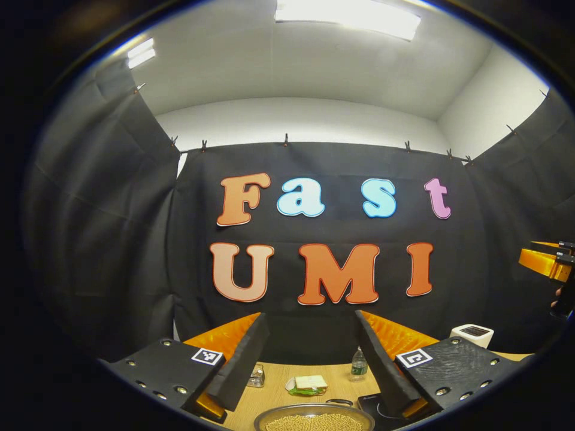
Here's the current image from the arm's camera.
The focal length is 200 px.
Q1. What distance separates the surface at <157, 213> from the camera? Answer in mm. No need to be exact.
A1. approximately 870 millimeters

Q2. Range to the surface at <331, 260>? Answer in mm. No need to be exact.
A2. approximately 757 millimeters

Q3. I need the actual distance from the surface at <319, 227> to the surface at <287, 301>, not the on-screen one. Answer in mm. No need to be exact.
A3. approximately 392 millimeters

